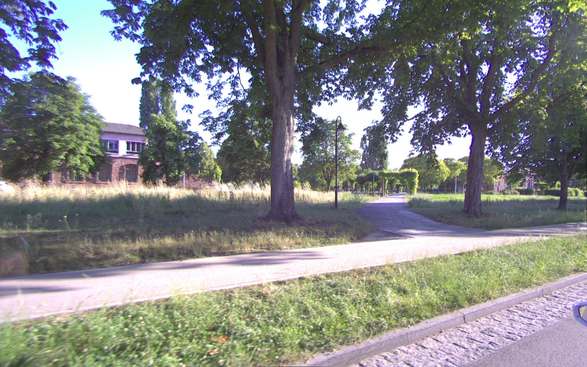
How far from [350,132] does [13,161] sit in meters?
34.0

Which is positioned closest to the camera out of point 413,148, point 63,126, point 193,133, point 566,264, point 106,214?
point 566,264

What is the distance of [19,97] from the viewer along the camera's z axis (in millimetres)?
8890

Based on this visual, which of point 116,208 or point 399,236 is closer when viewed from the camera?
point 399,236

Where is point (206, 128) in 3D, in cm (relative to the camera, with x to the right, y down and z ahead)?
(-342, -208, 1151)

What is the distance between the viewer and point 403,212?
14.7 m

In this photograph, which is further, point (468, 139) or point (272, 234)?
point (468, 139)

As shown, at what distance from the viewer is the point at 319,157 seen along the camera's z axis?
125ft

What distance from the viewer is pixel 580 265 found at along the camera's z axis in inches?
232

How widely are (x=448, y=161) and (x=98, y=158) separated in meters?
60.4

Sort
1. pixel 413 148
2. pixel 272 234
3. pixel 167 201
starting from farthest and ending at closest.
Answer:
pixel 413 148, pixel 167 201, pixel 272 234

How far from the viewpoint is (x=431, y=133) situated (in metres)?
16.9

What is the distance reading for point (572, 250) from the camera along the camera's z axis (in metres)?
7.14

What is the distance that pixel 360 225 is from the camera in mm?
10149

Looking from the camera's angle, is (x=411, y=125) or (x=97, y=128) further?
(x=97, y=128)

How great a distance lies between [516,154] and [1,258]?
2405 centimetres

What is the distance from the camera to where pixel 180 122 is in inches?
1240

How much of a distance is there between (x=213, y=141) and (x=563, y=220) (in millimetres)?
15807

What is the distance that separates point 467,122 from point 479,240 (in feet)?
22.4

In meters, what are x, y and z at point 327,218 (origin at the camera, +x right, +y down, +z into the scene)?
(1.08, 1.07, 10.30)

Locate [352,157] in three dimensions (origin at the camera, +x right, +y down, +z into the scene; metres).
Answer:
(7.35, -3.55, 39.31)

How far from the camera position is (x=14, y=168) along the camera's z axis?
25.8 m

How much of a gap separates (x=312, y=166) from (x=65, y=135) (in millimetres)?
24748
